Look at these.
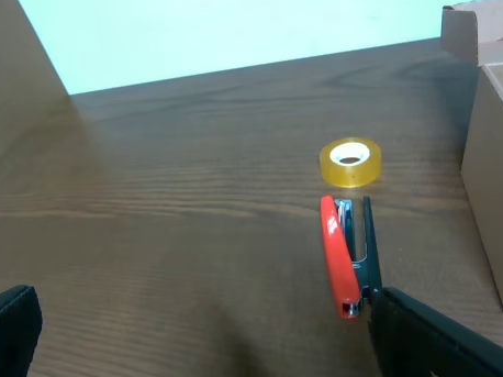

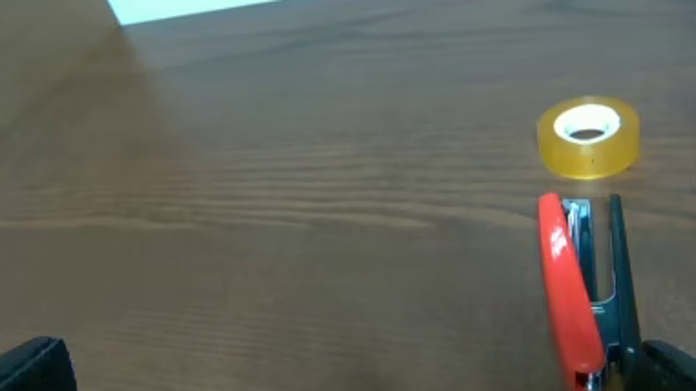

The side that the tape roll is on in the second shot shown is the right.
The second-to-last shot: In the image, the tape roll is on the right.
